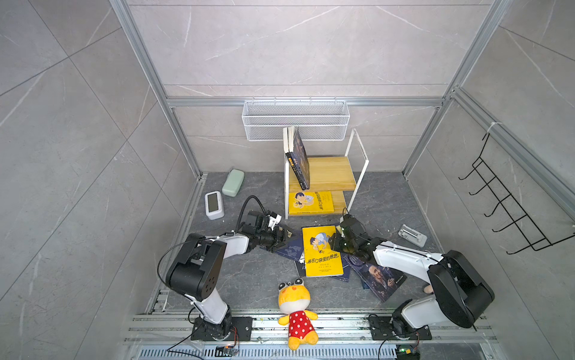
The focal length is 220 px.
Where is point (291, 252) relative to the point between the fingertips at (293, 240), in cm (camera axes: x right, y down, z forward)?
-0.6, 5.3, 1.5
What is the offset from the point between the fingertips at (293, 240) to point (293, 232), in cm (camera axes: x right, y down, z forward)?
-0.1, -3.9, -4.3
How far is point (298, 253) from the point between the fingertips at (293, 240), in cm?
5.9
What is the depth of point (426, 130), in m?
1.05
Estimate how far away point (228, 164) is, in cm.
123.3
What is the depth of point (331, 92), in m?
0.93
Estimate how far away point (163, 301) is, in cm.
80.8
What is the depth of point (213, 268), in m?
0.49
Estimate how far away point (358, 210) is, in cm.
108.0
